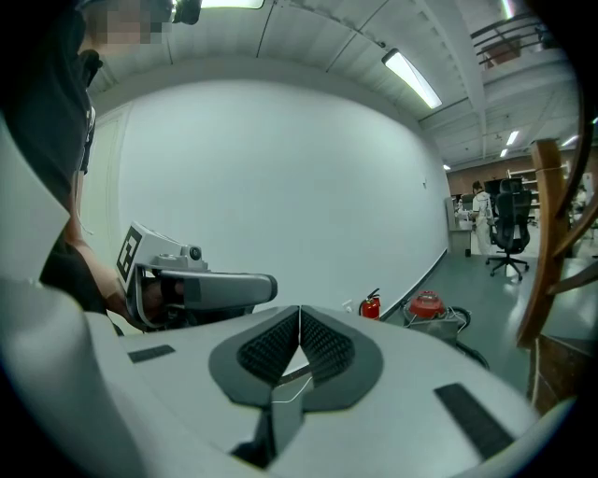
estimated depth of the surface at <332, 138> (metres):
0.915
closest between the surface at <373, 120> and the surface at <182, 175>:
surface at <182, 175>
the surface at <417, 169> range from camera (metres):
1.450
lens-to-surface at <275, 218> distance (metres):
0.764
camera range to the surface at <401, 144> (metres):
1.325
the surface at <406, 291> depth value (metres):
1.284
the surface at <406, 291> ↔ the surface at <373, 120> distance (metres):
1.903
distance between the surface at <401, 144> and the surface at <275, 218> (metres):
1.846
